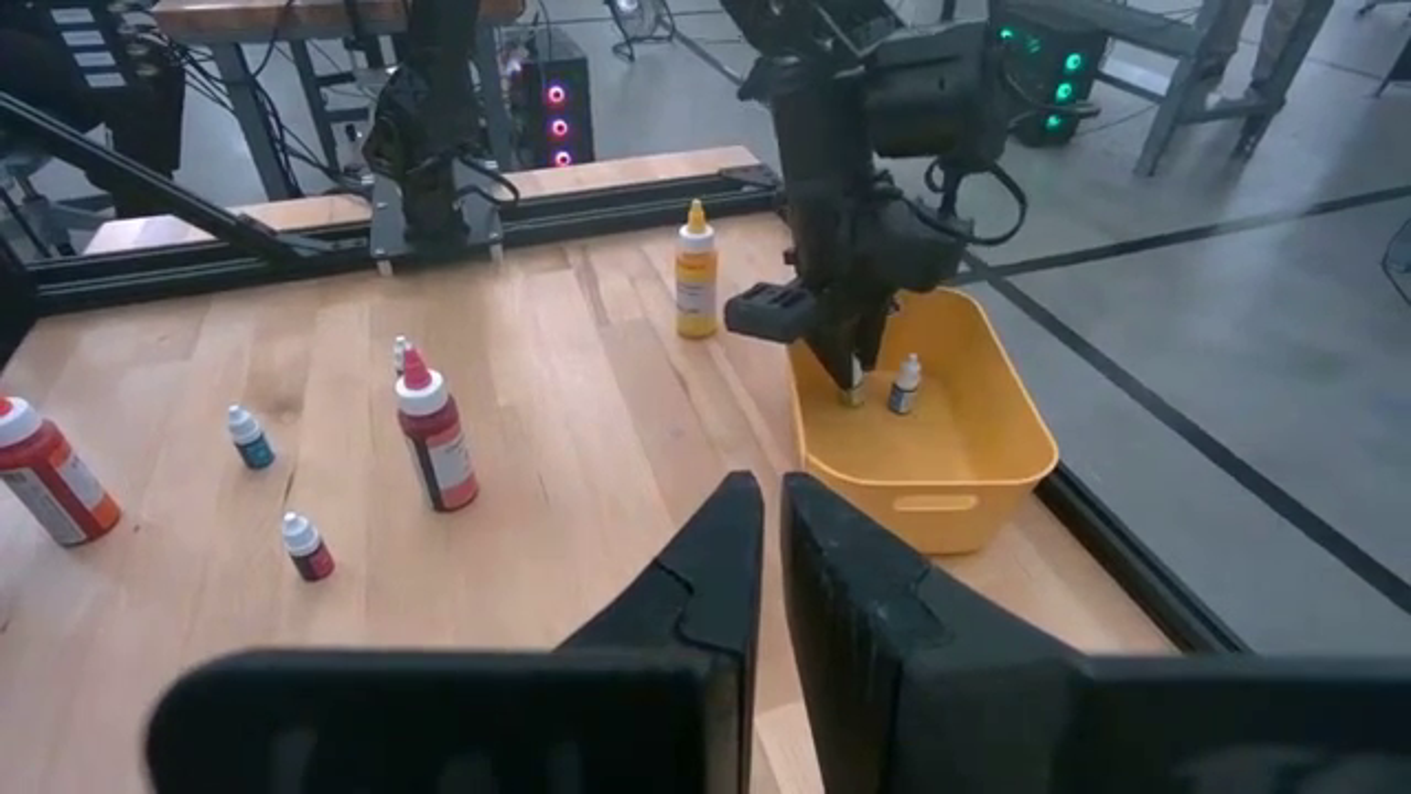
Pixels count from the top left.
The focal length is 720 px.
Operator: I need the width of the taller red bottle at [428, 417].
A) 1.9 inches
B) 1.2 inches
C) 2.9 inches
Robot: B
Operator: Report the depth value at the taller red bottle at [428, 417].
A) 16.6 inches
B) 24.5 inches
Robot: A
